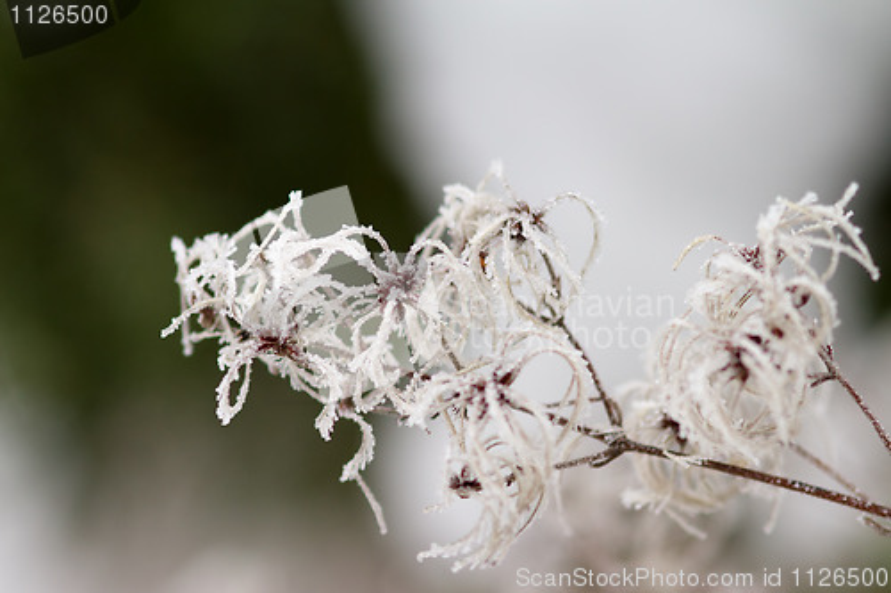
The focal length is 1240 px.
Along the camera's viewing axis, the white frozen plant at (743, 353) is 258 mm out.
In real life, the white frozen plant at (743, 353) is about 80 mm long.
